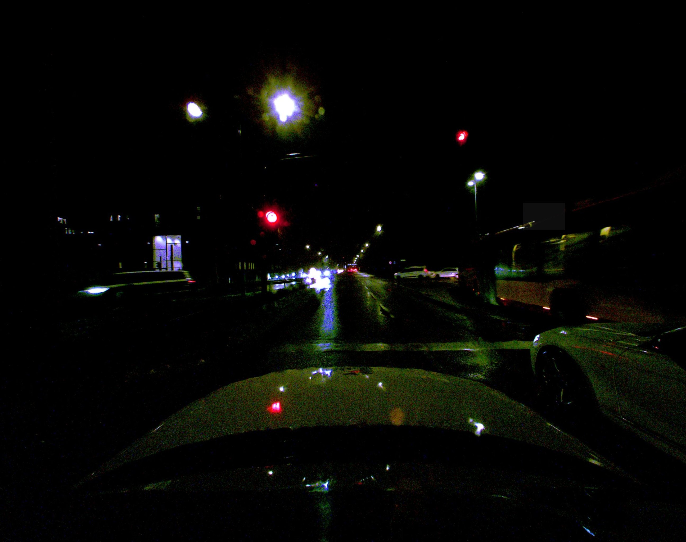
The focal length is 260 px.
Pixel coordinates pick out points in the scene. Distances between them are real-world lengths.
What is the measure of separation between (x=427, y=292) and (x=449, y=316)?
821 cm

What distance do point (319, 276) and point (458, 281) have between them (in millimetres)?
33507

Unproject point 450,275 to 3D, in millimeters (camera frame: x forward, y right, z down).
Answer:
(34901, 13952, 772)

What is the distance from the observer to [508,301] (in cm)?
856

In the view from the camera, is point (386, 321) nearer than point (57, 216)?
No

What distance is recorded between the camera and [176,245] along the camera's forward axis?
28.7 metres

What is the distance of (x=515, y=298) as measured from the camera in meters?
8.13

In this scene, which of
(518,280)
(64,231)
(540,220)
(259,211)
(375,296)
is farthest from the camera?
(375,296)

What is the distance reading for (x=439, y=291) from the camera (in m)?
16.5

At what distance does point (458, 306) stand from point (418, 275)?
24.1m

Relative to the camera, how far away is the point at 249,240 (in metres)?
62.0

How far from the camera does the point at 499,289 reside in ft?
29.9

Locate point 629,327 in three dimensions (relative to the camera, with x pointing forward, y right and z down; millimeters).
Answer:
(2422, 2655, 541)

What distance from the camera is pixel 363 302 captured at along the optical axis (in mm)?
12103

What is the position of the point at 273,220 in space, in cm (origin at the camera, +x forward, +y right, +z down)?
(881, -255, -168)

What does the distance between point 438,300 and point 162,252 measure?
29.3 m

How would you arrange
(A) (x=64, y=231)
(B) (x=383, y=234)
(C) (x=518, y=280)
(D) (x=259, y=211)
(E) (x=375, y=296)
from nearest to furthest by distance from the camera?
1. (A) (x=64, y=231)
2. (C) (x=518, y=280)
3. (D) (x=259, y=211)
4. (E) (x=375, y=296)
5. (B) (x=383, y=234)

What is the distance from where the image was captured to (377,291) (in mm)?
17318

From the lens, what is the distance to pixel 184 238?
4264 cm

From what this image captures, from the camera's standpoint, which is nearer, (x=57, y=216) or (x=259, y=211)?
(x=57, y=216)

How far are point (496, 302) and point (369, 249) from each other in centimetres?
6041

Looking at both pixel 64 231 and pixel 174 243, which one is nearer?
pixel 64 231

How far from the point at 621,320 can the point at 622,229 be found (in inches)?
109
